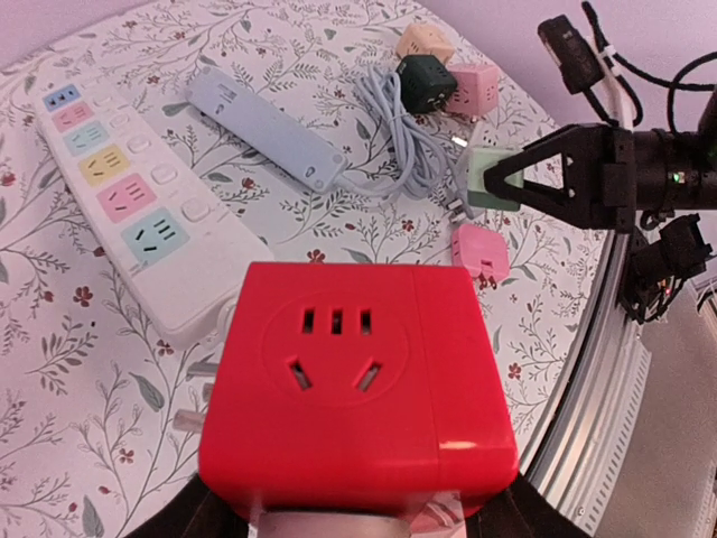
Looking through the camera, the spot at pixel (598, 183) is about 20.6 centimetres away.
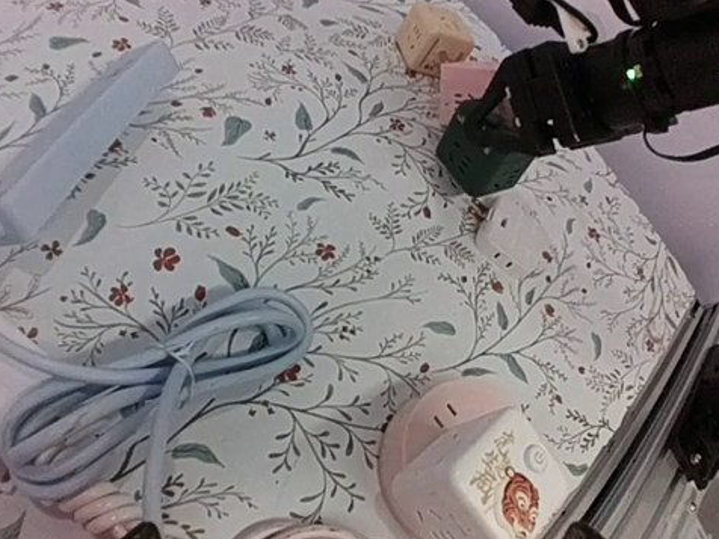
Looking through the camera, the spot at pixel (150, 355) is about 21.6 centimetres away.
